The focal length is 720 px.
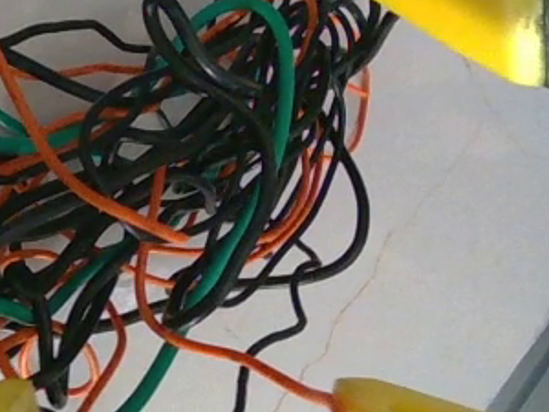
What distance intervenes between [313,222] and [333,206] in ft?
0.03

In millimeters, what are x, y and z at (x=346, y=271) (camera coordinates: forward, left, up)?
(232, -22, -20)

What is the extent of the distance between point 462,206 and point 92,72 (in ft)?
0.53

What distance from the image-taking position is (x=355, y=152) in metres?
0.23

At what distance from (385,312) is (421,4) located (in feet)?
0.51

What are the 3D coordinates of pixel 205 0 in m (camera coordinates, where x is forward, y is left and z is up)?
(0.190, 0.018, 0.055)

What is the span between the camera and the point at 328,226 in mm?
225

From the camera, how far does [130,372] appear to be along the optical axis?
174mm

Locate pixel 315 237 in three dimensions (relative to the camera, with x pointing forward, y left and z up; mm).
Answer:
(221, -12, -9)

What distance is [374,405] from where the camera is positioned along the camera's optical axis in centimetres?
8.5

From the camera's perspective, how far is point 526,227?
310 mm

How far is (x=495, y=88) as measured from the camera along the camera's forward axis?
29.4cm

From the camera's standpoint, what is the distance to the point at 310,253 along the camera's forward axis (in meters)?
0.21

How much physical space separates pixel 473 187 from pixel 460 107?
3.1 centimetres

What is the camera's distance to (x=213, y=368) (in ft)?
0.63

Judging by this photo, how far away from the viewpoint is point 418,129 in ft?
0.84
